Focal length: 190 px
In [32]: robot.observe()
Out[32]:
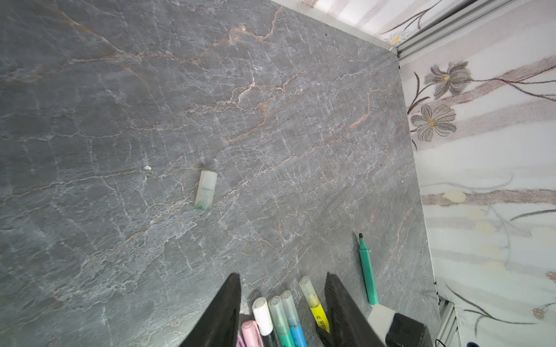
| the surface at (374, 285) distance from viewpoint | 331 millimetres |
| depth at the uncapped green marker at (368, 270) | 330 millimetres |
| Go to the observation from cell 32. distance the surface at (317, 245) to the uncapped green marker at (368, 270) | 121 millimetres |
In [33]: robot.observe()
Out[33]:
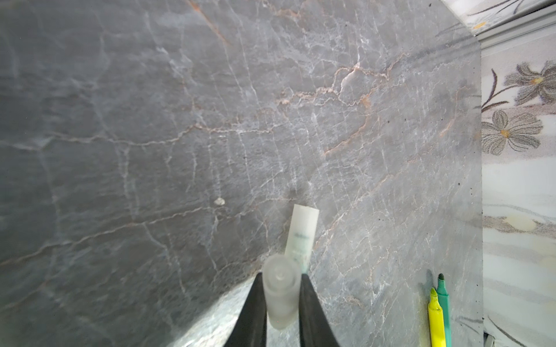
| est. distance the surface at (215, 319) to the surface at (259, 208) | 54 millimetres |
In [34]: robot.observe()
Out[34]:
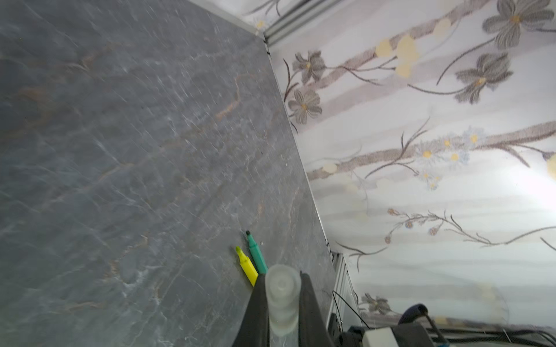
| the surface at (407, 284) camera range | 668 millimetres |
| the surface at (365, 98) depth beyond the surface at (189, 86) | 266 millimetres |
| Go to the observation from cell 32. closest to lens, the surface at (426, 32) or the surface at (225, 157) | The surface at (225, 157) |
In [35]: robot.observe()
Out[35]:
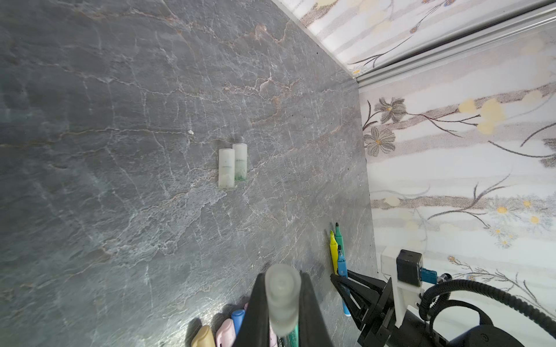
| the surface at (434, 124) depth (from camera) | 605 millimetres |
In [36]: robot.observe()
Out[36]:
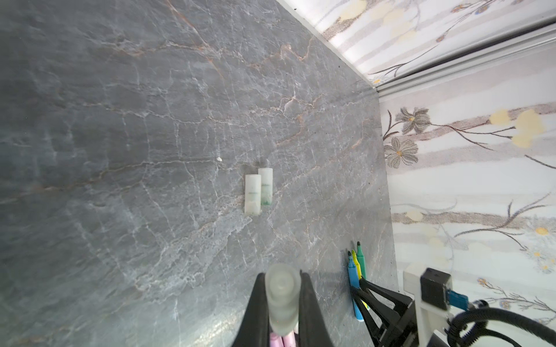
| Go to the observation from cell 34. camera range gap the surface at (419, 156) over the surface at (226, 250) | 258 millimetres |
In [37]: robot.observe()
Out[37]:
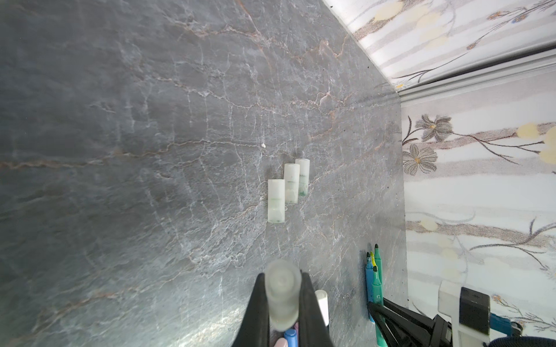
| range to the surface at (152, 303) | 108 millimetres |
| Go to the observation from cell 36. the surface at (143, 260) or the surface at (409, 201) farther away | The surface at (409, 201) |
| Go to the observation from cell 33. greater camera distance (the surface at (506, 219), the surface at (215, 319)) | The surface at (506, 219) |
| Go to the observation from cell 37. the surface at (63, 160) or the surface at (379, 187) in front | The surface at (63, 160) |
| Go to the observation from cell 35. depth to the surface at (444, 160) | 597 millimetres |
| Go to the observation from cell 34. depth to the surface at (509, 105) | 437 millimetres |
